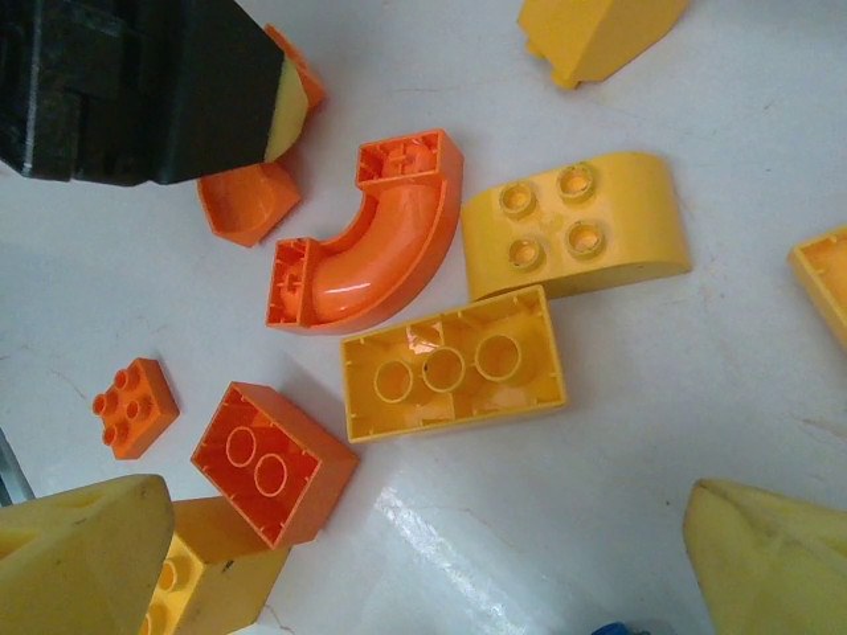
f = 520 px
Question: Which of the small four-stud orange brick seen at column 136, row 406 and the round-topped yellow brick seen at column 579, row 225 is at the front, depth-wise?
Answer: The round-topped yellow brick.

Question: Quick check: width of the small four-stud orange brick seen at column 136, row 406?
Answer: 1.4 inches.

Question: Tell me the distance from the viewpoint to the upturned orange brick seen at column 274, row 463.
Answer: 6.6 inches.

